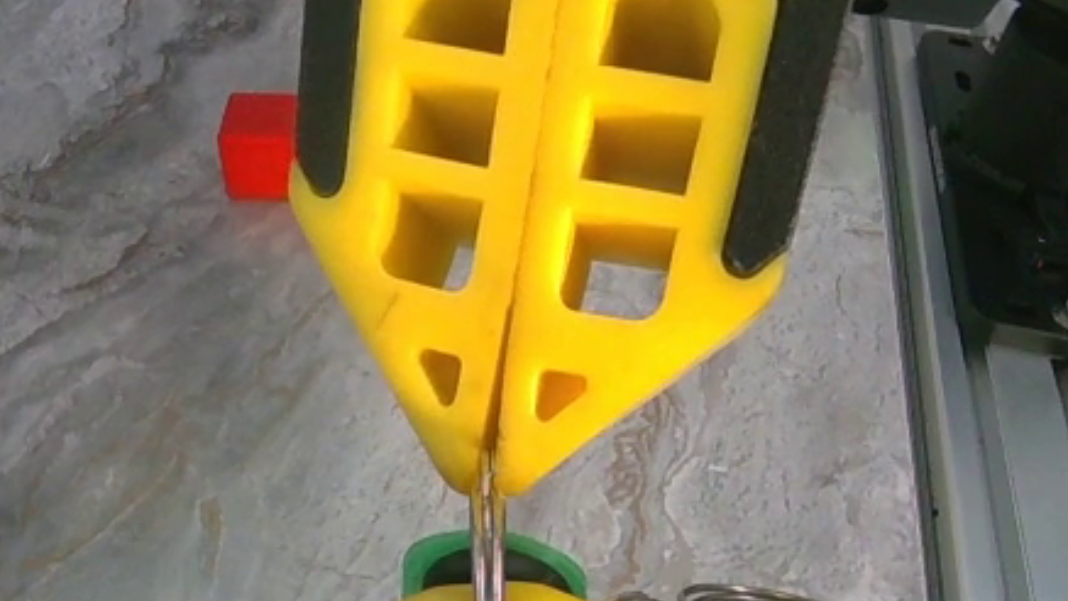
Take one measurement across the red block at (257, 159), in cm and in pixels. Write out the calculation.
Physical span ≈ 4.0 cm
Edges: (257, 94), (257, 201)
Span in pixels = 201 - 94 = 107 px
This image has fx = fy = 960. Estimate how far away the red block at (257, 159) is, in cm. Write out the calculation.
Distance = focal length * physical span / span in pixels = 960 * 4.0 / 107 = 35.9 cm
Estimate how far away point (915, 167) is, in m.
0.397
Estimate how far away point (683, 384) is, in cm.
31.0
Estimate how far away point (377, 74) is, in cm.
9.4
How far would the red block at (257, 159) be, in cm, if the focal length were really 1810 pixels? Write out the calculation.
Distance = focal length * physical span / span in pixels = 1810 * 4.0 / 107 = 67.7 cm
